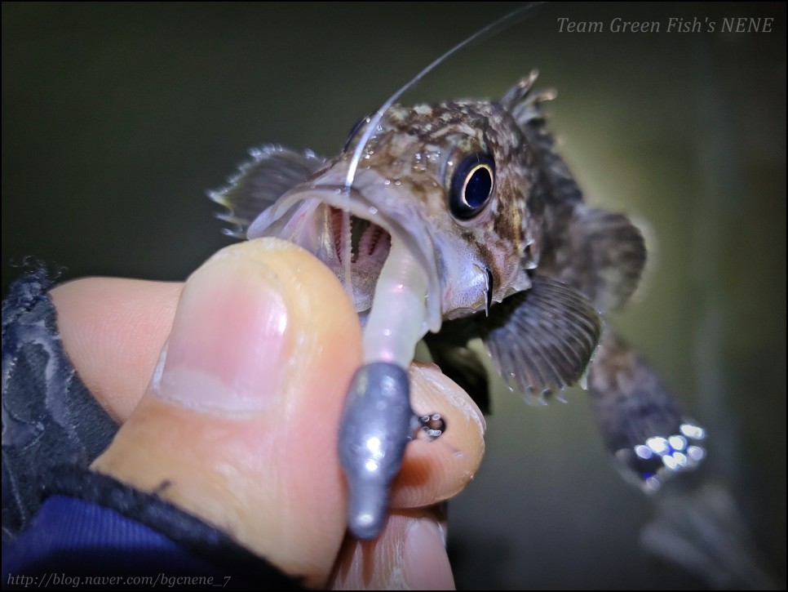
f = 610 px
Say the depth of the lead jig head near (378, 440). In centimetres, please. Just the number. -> 5.9
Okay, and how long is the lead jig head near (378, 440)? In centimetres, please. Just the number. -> 1.7
